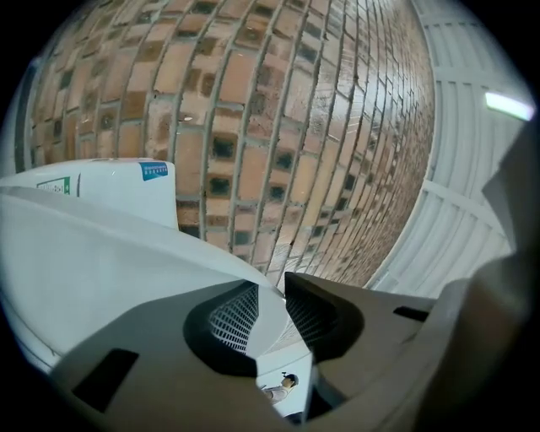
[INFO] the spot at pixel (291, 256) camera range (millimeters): 411
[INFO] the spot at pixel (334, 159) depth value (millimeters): 301
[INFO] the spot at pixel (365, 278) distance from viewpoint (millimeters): 1150
